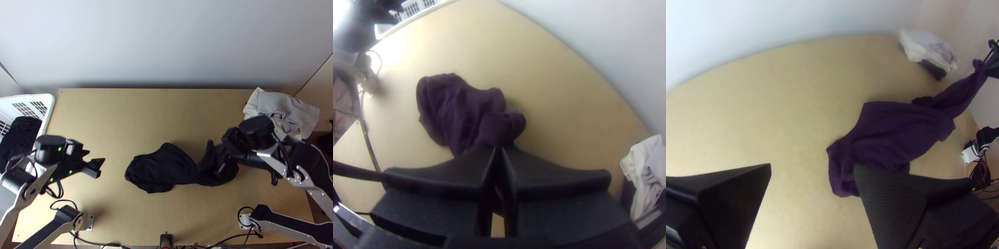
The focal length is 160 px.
How much is the distance from the spot at pixel x=727, y=81 to the shirt at x=888, y=133? -> 47.2 cm
How much is the distance from the spot at pixel x=735, y=146 to the spot at pixel x=687, y=179? -> 31.1 cm
How much is the distance from the spot at pixel x=815, y=89 to the spot at pixel x=822, y=89? -> 1.7 cm
How much is the distance from the spot at pixel x=878, y=29 to the spot at pixel x=775, y=182? -> 94.5 cm
ok so the spot at pixel x=878, y=29 and the shirt at x=888, y=133, which one is further away from the camera in this shot -> the spot at pixel x=878, y=29
How much depth separates the spot at pixel x=735, y=146 from the spot at pixel x=727, y=81? -> 8.3 cm
